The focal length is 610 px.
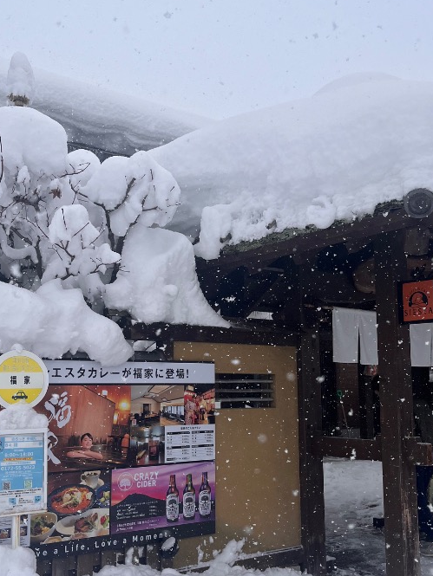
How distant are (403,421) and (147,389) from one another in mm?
2450

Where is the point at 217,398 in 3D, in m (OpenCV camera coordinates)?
(0.01, 1.20, 6.61)

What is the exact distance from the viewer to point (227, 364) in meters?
6.70

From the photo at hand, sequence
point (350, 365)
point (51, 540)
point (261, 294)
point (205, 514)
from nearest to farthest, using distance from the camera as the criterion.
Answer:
point (51, 540), point (205, 514), point (261, 294), point (350, 365)

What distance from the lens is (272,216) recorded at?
20.1ft

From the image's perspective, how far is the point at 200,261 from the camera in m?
6.75

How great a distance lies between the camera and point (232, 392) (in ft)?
22.3

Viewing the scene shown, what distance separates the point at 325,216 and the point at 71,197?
2484 mm

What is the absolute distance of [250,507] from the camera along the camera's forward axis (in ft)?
21.8

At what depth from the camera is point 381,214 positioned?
17.0 feet

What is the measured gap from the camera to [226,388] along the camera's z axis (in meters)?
6.71

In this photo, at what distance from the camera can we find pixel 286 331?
715cm

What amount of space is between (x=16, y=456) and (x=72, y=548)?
129 cm

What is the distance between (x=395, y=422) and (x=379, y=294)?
1228 millimetres

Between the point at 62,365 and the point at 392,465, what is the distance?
3200mm

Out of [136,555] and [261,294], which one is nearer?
[136,555]

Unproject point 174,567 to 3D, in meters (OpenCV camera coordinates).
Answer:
(-0.41, 2.73, 5.93)

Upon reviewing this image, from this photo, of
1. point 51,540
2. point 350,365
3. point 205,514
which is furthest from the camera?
point 350,365

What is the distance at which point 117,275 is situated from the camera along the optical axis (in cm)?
604

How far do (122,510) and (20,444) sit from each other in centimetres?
152

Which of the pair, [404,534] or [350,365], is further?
[350,365]

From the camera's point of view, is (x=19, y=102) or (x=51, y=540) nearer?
(x=51, y=540)

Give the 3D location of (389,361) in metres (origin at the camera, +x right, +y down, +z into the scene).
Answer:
(1.66, 0.71, 5.93)
